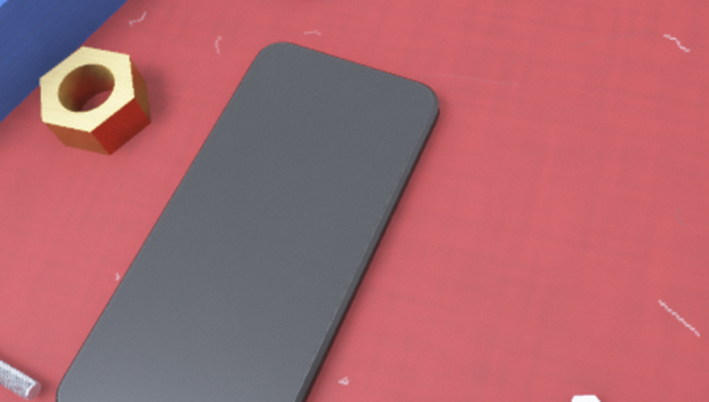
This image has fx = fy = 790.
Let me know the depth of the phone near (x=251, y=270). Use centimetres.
24.7 centimeters.
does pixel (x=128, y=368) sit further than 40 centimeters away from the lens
No.
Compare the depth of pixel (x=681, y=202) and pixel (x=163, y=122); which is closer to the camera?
Pixel (x=681, y=202).
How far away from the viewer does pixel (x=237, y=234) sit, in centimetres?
25.3 centimeters.
